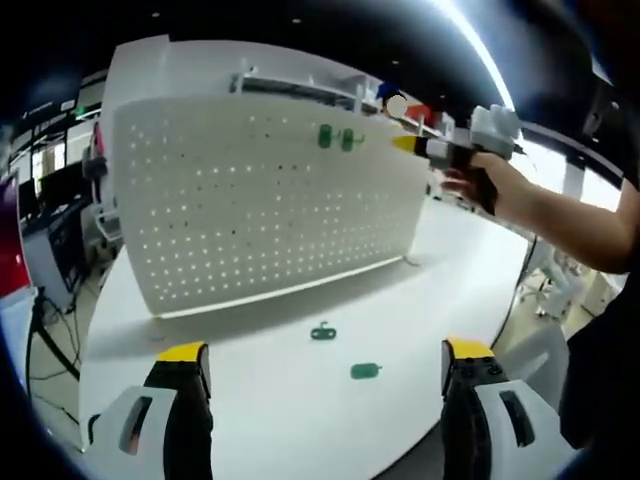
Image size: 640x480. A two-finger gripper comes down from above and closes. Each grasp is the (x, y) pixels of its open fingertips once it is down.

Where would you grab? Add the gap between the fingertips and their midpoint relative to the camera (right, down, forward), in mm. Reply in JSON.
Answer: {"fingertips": [[302, 335], [342, 334]], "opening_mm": 70, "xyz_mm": [-1, 157, 348]}

